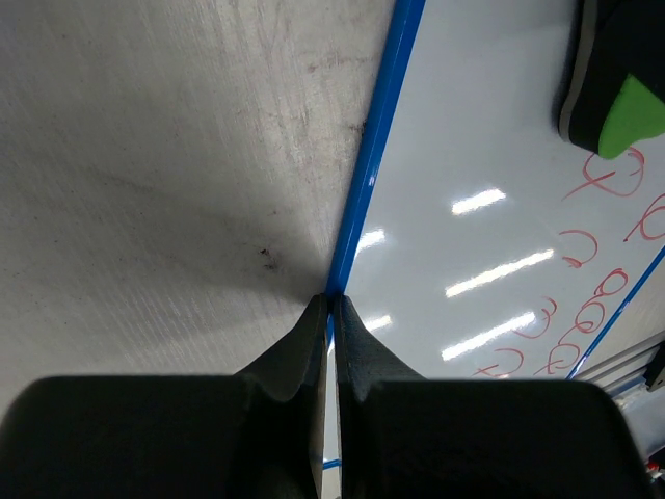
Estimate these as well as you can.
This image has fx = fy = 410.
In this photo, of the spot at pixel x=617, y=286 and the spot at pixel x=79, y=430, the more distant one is the spot at pixel x=617, y=286.
